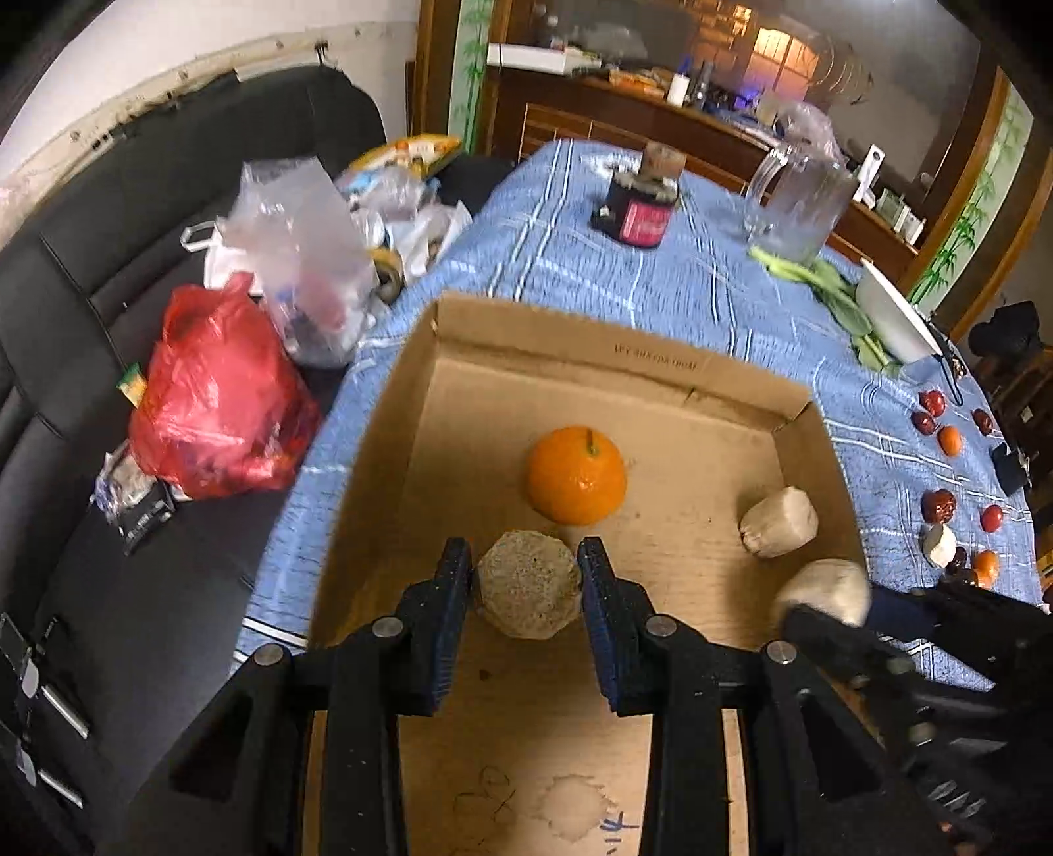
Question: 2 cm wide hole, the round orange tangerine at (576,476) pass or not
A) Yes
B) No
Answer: B

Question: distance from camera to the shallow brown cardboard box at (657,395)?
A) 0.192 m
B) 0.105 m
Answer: A

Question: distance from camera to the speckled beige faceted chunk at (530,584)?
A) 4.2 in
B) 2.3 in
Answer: A

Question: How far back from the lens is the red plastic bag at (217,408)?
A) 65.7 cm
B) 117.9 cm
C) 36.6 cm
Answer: C

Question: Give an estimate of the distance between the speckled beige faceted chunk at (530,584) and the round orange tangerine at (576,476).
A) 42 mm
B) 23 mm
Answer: A

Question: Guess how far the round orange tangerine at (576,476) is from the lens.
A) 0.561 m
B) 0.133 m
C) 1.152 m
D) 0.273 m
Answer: B

